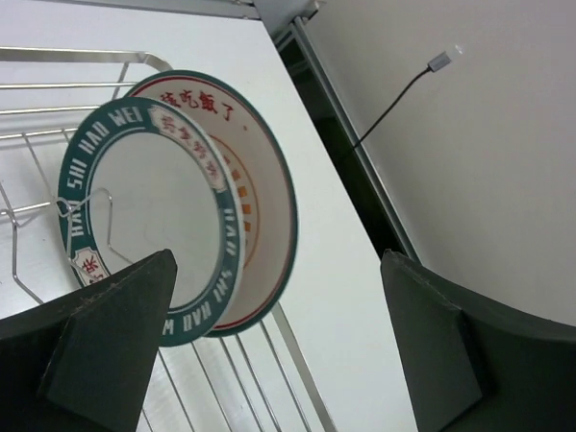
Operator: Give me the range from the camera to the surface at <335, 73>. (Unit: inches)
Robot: Close to 32.0in.
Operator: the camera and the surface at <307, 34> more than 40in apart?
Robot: no
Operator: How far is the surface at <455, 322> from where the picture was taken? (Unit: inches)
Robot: Around 3.2in.
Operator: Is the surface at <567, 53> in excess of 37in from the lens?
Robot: no
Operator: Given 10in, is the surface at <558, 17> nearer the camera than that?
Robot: no
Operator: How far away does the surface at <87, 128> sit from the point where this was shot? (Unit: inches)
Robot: About 10.8in from the camera.
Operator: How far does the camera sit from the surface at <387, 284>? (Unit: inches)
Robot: It's about 5.5in away.
